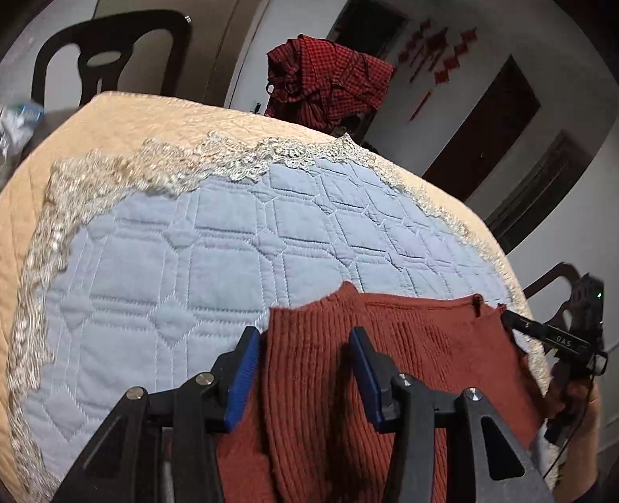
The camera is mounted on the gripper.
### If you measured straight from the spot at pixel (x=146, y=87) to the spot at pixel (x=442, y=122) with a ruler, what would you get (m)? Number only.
2.457

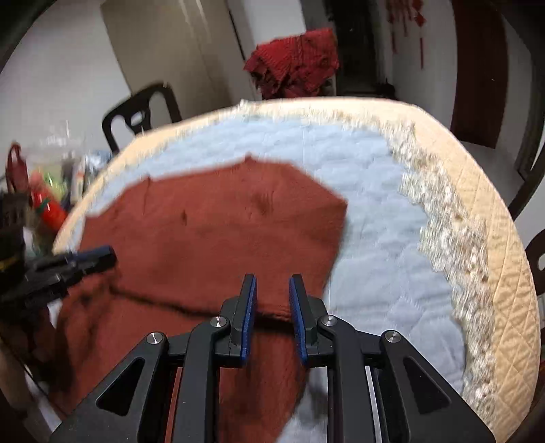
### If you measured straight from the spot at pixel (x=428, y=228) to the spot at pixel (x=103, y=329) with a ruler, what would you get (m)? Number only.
0.325

